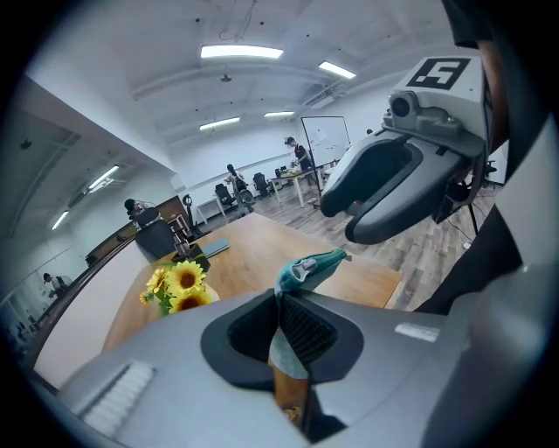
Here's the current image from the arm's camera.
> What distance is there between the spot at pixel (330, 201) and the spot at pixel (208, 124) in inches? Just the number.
183.2
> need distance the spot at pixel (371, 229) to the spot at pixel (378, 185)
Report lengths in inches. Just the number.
2.6
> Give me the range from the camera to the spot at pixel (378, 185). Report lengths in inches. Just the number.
4.2
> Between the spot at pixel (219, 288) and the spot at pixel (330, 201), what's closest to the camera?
spot at pixel (330, 201)
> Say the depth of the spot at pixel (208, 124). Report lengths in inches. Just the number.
121.6
